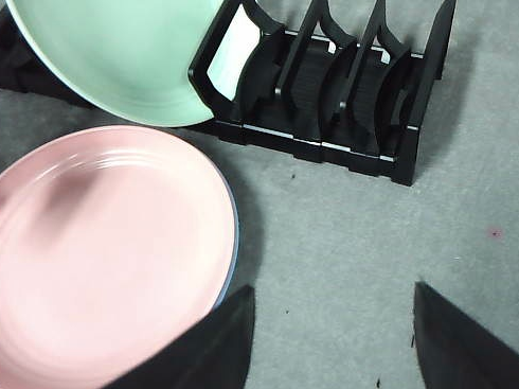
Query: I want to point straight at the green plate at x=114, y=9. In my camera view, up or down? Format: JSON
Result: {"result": "up"}
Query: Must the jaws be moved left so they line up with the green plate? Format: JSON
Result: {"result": true}
